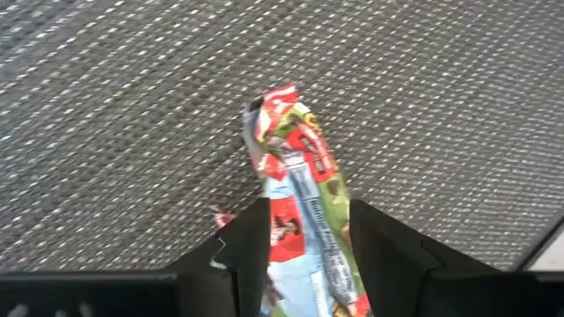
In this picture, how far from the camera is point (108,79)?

Somewhere near 13.0 cm.

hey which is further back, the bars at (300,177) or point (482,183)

Point (482,183) is further away.

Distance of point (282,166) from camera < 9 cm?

No.

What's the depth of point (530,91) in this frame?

Roughly 20.0 cm.

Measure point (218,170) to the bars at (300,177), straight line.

Straight line: 4.3 cm.

